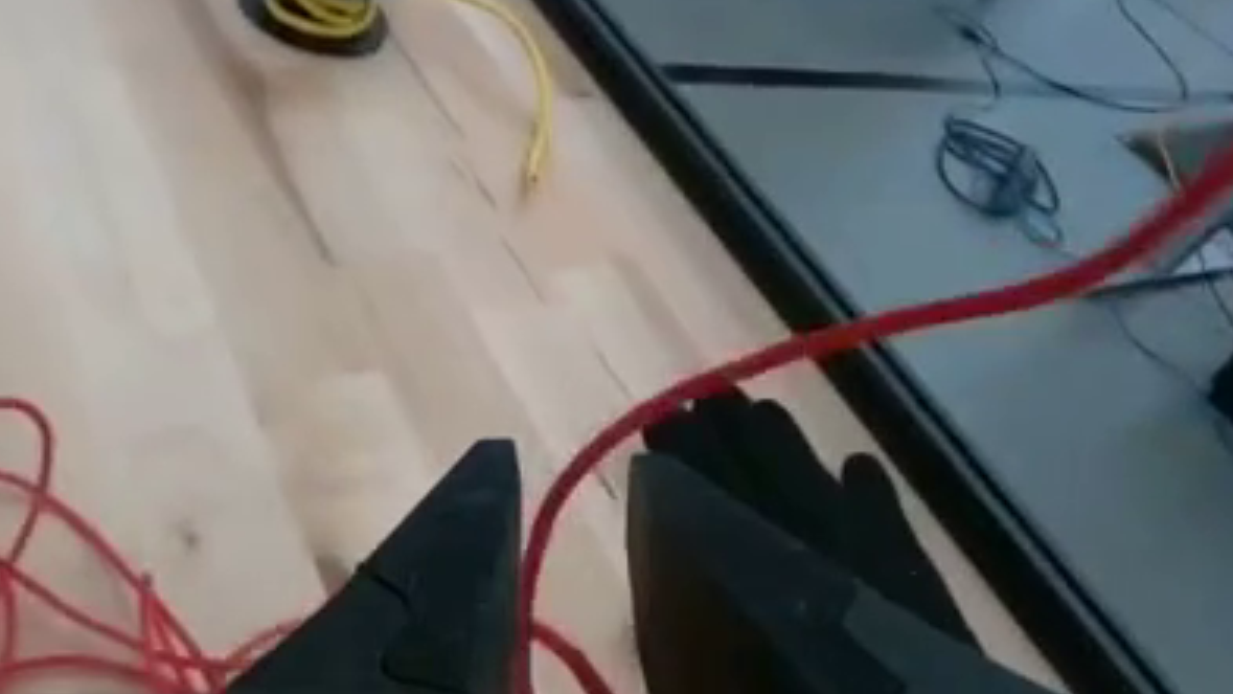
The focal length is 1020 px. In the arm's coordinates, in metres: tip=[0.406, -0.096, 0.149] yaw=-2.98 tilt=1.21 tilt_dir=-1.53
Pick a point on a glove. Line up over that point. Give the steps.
Glove: at (732, 434)
Where the gripper would land: below the picture
Offset right in the picture ≈ 0.118 m
Offset up in the picture ≈ 0.152 m
Picture right, in the arm's axes = (cos(yaw), sin(yaw)) = (cos(-2.98), sin(-2.98)) = (-0.987, -0.161)
Picture up, in the arm's axes = (-sin(yaw), cos(yaw)) = (0.161, -0.987)
Move = offset right × picture right + offset up × picture up = 0.118 × (-0.987, -0.161) + 0.152 × (0.161, -0.987) = (-0.092, -0.169) m
New position = tip + move = (0.406, -0.096) + (-0.092, -0.169) = (0.314, -0.265) m
Length of the move = √((-0.092)² + (-0.169)²) = 0.192 m
Already lined up (within 0.02 m)? 0.192 ≥ 0.02, so no
